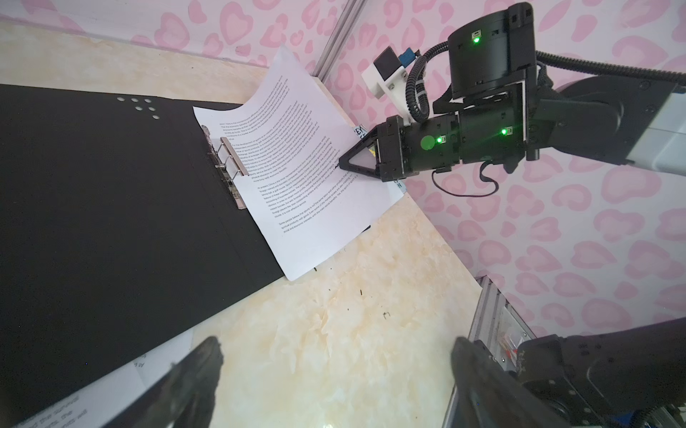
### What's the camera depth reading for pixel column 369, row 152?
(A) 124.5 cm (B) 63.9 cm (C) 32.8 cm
(C)

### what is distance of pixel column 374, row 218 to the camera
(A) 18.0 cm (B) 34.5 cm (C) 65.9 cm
(B)

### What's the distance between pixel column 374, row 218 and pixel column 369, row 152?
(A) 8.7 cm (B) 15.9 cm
(A)

